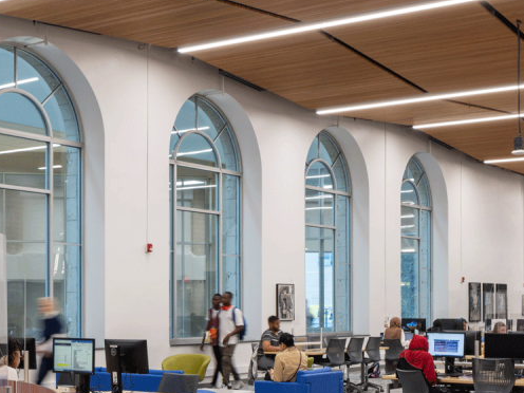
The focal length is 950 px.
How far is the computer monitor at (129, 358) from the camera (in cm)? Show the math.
Edges: (106, 356), (148, 356)
Real span ≈ 32.5 cm
Apparent span = 148 - 106 = 42 px
Distance from the camera = focal length * real span / apparent span = 950 * 32.5 / 42 = 735.1 cm
